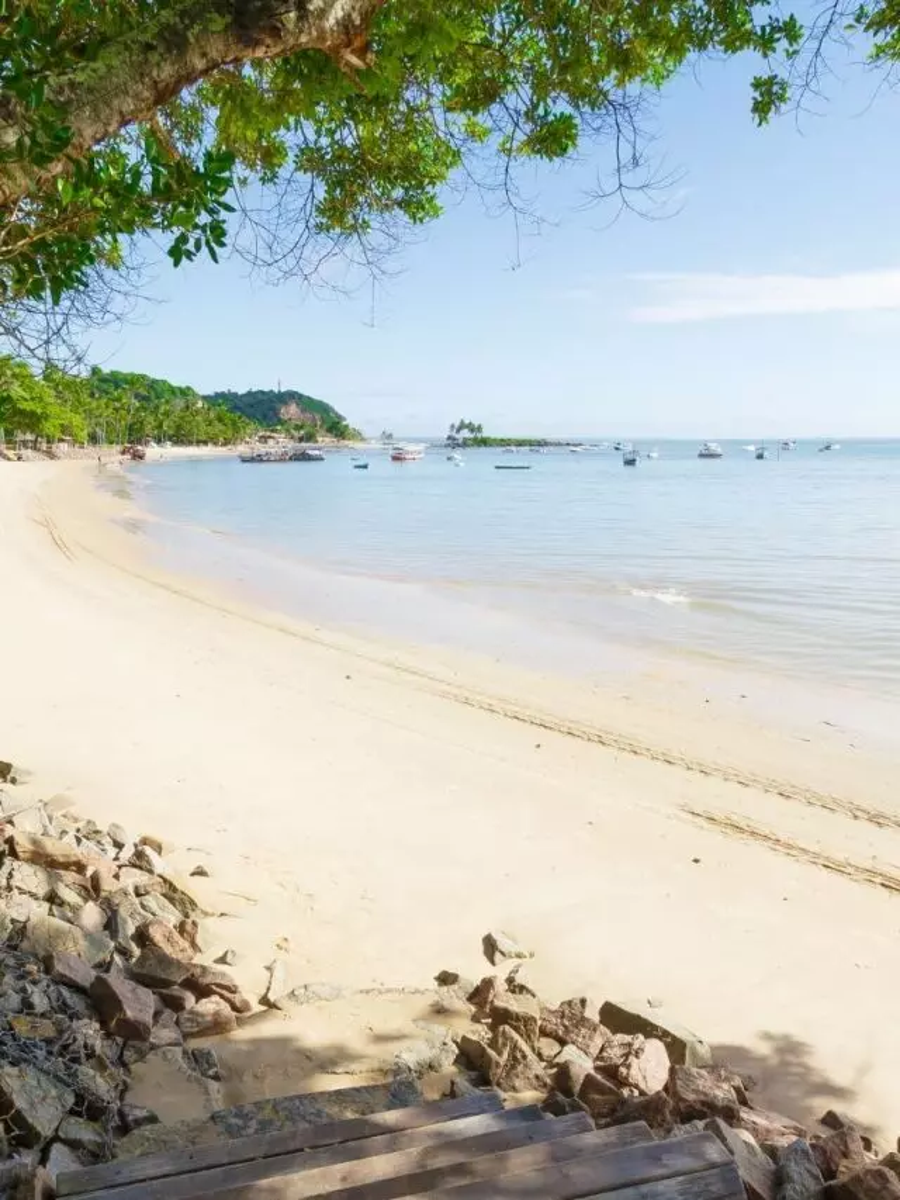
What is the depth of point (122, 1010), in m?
3.893
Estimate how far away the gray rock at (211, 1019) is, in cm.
425.4
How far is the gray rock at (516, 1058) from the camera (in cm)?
410.5
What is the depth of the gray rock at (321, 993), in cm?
476.6
